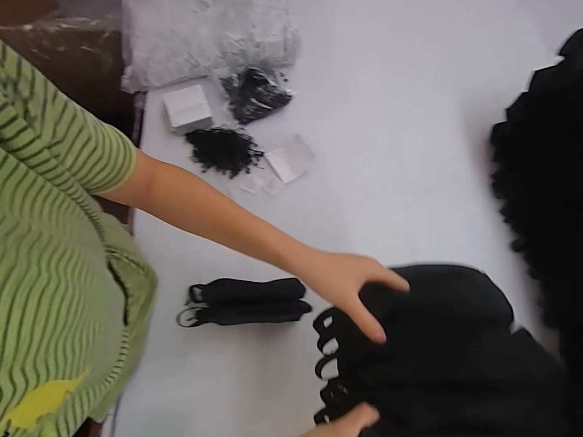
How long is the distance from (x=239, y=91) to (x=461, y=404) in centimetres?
71.2

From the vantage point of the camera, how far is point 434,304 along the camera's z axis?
328 mm

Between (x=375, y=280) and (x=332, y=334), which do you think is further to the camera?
(x=332, y=334)

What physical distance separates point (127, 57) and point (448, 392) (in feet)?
3.18

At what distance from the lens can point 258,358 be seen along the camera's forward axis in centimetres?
55.5

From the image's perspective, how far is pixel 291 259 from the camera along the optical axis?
32.6 cm

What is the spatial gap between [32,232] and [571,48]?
0.84 meters

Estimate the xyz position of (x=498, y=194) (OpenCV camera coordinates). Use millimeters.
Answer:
(473, -54, 691)

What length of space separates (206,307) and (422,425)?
0.36 m

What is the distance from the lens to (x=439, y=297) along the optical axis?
328mm

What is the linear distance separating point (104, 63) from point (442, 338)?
135.2cm

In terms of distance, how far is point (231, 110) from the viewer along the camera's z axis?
749 millimetres

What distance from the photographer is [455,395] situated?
27.1cm

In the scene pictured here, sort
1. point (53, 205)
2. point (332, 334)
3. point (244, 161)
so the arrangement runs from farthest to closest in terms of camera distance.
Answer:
point (244, 161)
point (332, 334)
point (53, 205)

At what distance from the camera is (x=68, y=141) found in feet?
0.82

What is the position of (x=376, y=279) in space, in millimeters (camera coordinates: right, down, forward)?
(91, 66, 326)

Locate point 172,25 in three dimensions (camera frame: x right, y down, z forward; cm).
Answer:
(-29.7, -47.9, 75.1)

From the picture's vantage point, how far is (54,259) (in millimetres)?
246

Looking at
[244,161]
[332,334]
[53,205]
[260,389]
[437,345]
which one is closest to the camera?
[53,205]

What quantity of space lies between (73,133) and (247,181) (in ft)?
1.48

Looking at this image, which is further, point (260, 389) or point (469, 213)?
point (469, 213)

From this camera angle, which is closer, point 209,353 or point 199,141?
point 209,353

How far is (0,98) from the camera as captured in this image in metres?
0.20
